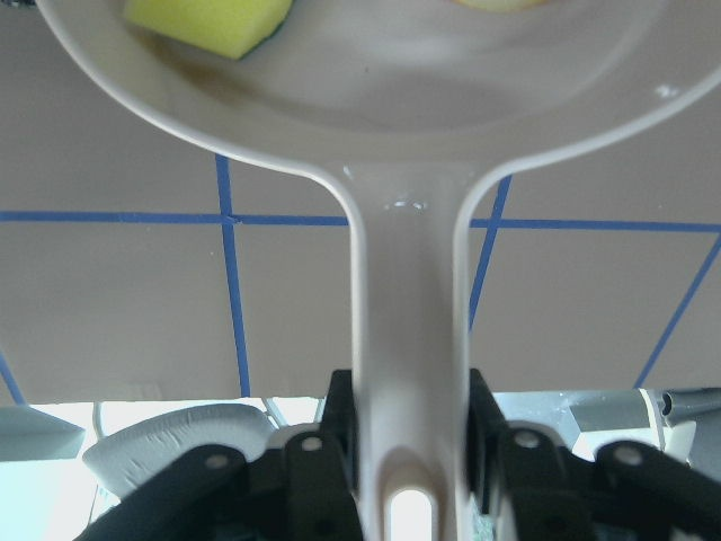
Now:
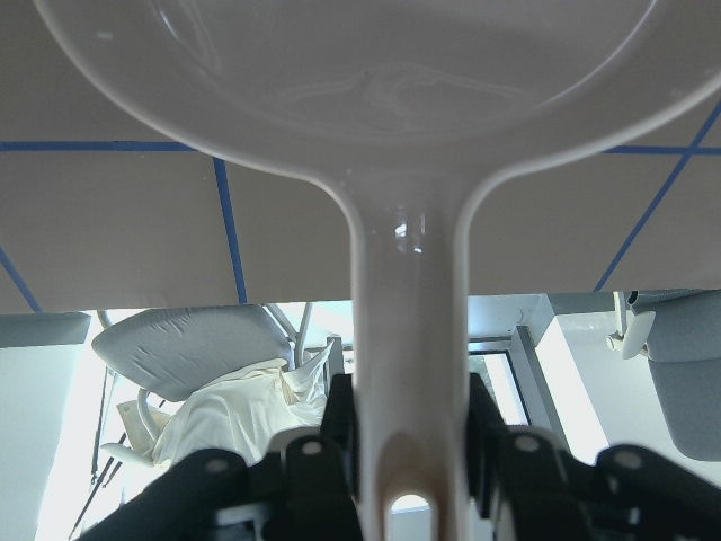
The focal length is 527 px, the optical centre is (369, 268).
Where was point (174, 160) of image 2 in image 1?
[181, 232]
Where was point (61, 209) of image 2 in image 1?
[58, 285]
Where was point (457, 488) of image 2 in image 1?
moved
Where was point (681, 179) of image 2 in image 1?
[718, 260]
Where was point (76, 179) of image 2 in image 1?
[76, 252]
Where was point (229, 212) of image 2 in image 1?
[236, 291]
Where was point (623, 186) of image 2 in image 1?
[657, 268]
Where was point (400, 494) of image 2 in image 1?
moved
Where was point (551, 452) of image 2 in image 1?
on the gripper
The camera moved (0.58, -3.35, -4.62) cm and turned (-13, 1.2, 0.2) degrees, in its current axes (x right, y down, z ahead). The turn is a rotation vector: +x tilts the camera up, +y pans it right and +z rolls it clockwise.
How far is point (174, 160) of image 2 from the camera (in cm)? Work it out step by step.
Same point in image 1: (181, 232)
Lens distortion: small
With the camera's turn undone = (181, 232) rotated by (13, -1.2, -0.2) degrees = (160, 108)
Shift in y = 108 − 160 = -52 px
Pixels from centre = 108 − 268 = -160 px
Depth = (focal length × move down − pixels from centre × move ahead) ÷ shift = (527 × (-3.35) − (-160) × (-4.62)) ÷ (-52) = (-1765.45 − 739.2) ÷ (-52) = -2504.65 ÷ (-52) = 48.2 cm
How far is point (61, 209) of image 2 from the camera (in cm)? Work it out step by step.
Same point in image 1: (58, 285)
Lens distortion: small
With the camera's turn undone = (58, 285) rotated by (13, -1.2, -0.2) degrees = (37, 165)
Shift in y = 165 − 209 = -44 px
Pixels from centre = 165 − 268 = -103 px
Depth = (focal length × move down − pixels from centre × move ahead) ÷ shift = (527 × (-3.35) − (-103) × (-4.62)) ÷ (-44) = (-1765.45 − 475.86) ÷ (-44) = -2241.31 ÷ (-44) = 50.9 cm
